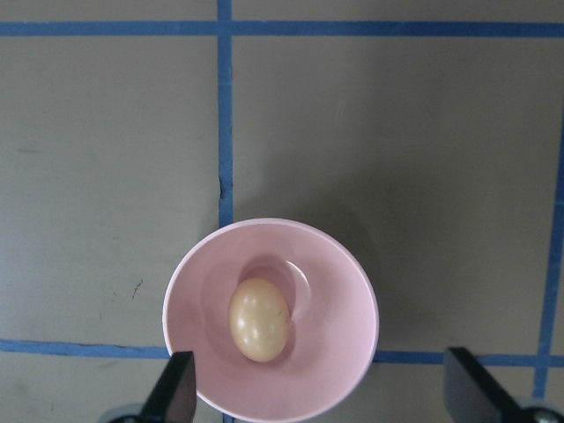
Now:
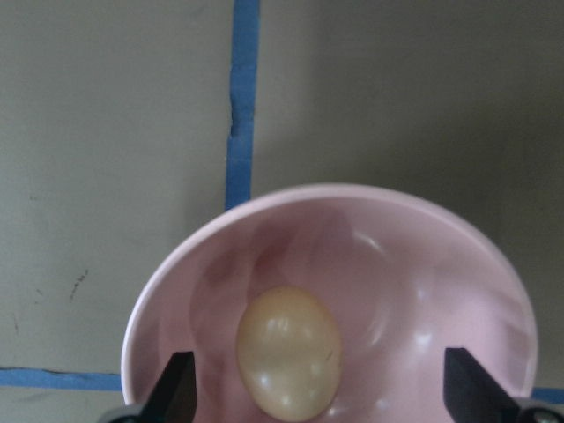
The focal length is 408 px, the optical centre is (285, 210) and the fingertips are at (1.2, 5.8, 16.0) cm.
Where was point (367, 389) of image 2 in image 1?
[304, 341]
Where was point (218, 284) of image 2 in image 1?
[216, 280]
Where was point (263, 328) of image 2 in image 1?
[241, 302]
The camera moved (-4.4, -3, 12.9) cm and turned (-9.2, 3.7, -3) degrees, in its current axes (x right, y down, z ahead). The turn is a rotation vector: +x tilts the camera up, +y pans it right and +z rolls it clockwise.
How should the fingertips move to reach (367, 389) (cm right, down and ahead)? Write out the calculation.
In image 1: (304, 341)
Lens distortion: small
Corrected for the turn = (304, 341) rotated by (9.2, -3.7, 3) degrees = (272, 272)
Parallax in y = 272 - 389 = -117 px
Pixels from centre = 272 - 210 = 62 px
Depth = (focal length * move down - pixels from centre * move ahead) / parallax = (408 * (-3) - 62 * 12.9) / (-117) = (-1224 - 799.8) / (-117) = -2023.8 / (-117) = 17.3 cm
Right of the camera = (x - centre x) * depth / focal length = (367 - 285) * 17.3 / 408 = 3.5 cm
Down from the camera = (y - centre y) * depth / focal length = (389 - 210) * 17.3 / 408 = 7.6 cm
From the fingertips = (right, down, depth) - fingertips = (3.5, 7.6, 17.3) - (1.2, 5.8, 16.0) = (2.3, 1.8, 1.3) cm
Is that point where the fingertips would close? no
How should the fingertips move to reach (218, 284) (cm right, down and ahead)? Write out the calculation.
In image 1: (216, 280)
Lens distortion: small
Corrected for the turn = (216, 280) rotated by (9.2, -3.7, 3) degrees = (188, 210)
Parallax in y = 210 - 284 = -74 px
Pixels from centre = 210 - 210 = 0 px
Depth = (focal length * move down - pixels from centre * move ahead) / parallax = (408 * (-3) - 0 * 12.9) / (-74) = (-1224 - 0) / (-74) = -1224 / (-74) = 16.5 cm
Right of the camera = (x - centre x) * depth / focal length = (218 - 285) * 16.5 / 408 = -2.7 cm
Down from the camera = (y - centre y) * depth / focal length = (284 - 210) * 16.5 / 408 = 3.0 cm
From the fingertips = (right, down, depth) - fingertips = (-2.7, 3.0, 16.5) - (1.2, 5.8, 16.0) = (-3.9, -2.8, 0.5) cm
Is that point where the fingertips would close? no
